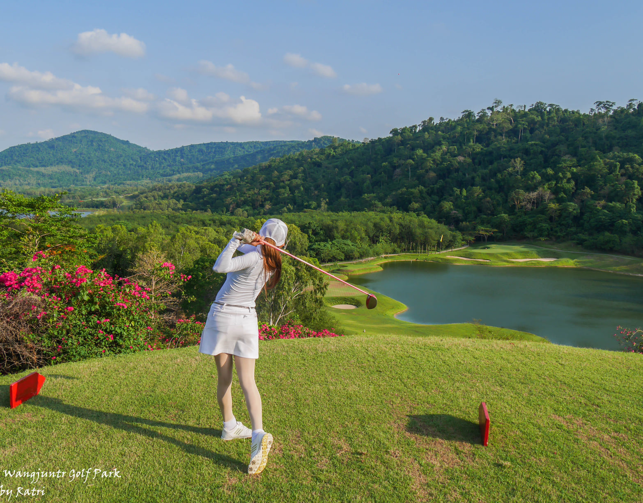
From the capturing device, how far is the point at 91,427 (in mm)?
4215

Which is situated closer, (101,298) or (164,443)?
(164,443)

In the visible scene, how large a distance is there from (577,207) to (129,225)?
84816mm

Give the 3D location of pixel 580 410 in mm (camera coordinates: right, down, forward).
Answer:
(3214, 1981, 4910)

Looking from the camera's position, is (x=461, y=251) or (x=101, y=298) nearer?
(x=101, y=298)

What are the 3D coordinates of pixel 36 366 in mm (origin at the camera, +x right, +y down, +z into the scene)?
(-4582, 1860, 6363)

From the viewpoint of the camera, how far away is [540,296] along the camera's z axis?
39438 millimetres

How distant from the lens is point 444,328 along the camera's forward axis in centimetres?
2516

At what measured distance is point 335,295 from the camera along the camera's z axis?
131 feet

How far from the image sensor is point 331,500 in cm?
322

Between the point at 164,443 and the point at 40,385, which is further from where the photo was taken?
the point at 40,385

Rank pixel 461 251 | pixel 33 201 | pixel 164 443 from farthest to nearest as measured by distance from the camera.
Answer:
pixel 461 251 > pixel 33 201 > pixel 164 443

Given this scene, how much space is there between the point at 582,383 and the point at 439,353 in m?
2.10

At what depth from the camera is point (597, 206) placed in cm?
7419

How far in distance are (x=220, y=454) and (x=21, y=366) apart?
4.60 m

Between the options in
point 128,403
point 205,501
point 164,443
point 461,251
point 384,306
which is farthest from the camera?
point 461,251

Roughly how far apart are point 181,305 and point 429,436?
22256mm

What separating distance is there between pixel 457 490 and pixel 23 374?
5.93 meters

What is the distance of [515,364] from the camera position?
6.45 m

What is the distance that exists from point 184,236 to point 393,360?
35.1m

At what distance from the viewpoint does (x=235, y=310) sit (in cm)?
381

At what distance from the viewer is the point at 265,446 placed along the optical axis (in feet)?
12.0

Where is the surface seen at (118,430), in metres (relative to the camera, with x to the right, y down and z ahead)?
(-2.13, 1.89, 4.16)
